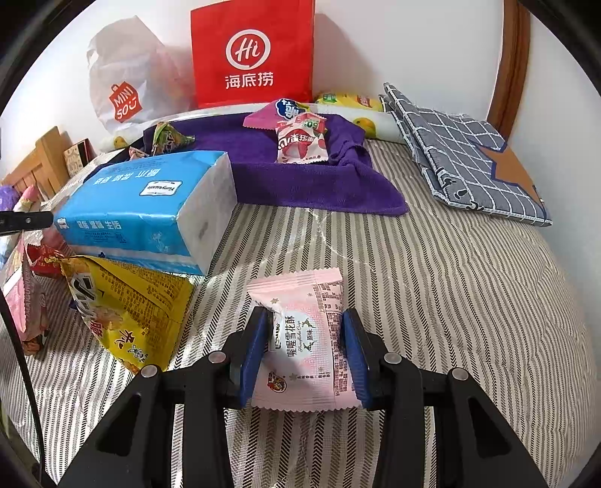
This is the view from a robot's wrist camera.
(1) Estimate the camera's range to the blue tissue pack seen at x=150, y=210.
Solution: 0.105m
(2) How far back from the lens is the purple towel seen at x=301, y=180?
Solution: 0.183m
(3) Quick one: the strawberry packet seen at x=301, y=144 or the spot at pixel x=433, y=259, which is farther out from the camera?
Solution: the strawberry packet seen at x=301, y=144
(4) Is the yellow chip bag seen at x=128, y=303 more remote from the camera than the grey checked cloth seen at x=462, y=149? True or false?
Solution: false
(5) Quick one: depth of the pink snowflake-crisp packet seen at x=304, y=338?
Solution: 0.101m
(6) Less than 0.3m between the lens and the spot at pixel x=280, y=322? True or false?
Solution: true
